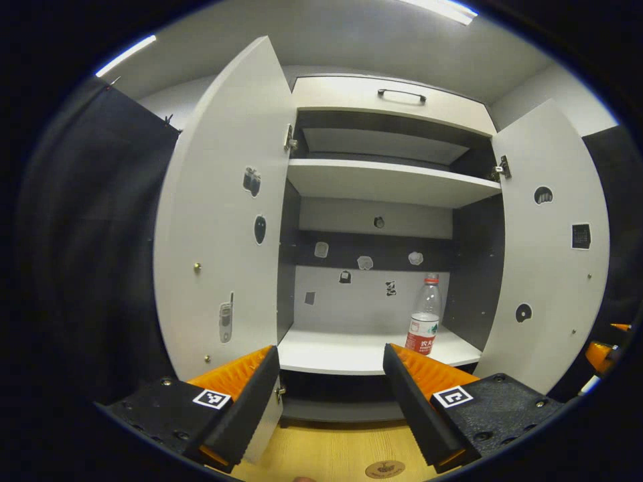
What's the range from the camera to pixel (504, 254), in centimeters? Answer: Its depth is about 33.4 centimeters.
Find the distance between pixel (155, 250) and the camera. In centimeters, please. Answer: Around 11.2 centimeters.
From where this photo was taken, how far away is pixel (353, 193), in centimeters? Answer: I'd say 58.0 centimeters.
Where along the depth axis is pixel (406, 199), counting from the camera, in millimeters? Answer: I'd estimate 583 millimeters.
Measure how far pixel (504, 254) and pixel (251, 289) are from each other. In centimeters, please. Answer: Around 48.8 centimeters.
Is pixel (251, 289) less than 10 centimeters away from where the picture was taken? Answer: no
